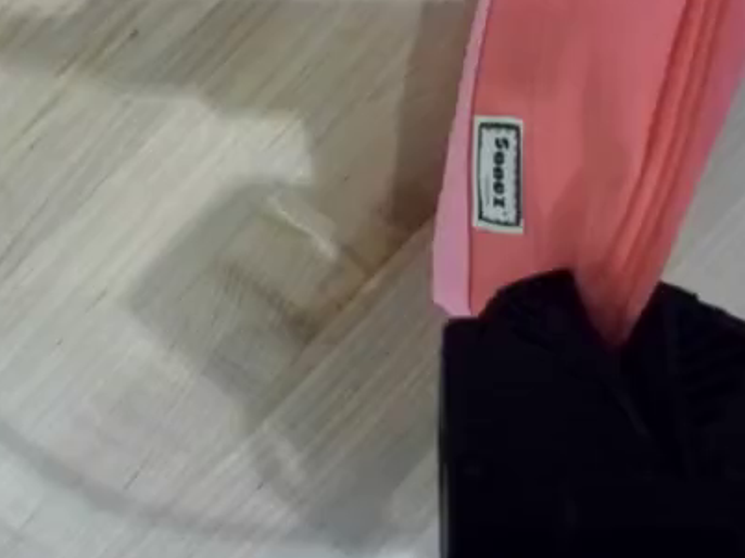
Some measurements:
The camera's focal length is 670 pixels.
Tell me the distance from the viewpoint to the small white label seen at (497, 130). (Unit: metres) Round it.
The depth is 0.20 m.
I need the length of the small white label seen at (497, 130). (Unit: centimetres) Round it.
3 cm or so.
